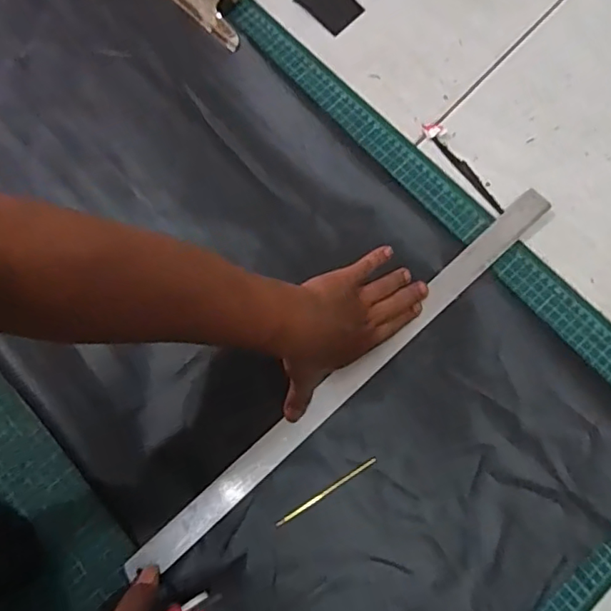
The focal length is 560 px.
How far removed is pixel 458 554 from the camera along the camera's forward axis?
1.573ft

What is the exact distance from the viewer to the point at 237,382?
531mm

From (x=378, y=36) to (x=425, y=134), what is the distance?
0.431ft

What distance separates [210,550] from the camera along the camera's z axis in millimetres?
496

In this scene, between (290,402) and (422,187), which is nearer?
(290,402)

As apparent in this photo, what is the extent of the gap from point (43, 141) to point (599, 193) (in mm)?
586

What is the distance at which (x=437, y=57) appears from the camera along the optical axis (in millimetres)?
611

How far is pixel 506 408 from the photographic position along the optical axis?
0.509 meters

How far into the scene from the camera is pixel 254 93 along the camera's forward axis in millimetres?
588

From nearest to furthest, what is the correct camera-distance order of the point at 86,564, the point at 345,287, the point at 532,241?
1. the point at 345,287
2. the point at 86,564
3. the point at 532,241

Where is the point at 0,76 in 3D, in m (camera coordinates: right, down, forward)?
(-0.338, -0.253, 0.616)

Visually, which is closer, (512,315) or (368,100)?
(512,315)

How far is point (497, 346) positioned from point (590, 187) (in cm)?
20.3

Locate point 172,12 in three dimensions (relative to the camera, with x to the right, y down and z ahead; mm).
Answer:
(-149, -328, 623)

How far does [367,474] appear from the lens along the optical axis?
506 mm

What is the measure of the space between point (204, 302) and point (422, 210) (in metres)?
0.309

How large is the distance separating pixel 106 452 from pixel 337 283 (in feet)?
0.881

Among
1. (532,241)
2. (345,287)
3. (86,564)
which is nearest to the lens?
(345,287)

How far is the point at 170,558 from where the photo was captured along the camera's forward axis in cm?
49.3

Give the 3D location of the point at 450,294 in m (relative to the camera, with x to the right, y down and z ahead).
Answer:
(0.141, -0.011, 0.542)

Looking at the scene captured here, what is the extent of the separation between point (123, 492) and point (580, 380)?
1.438 feet

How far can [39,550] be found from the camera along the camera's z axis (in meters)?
0.508
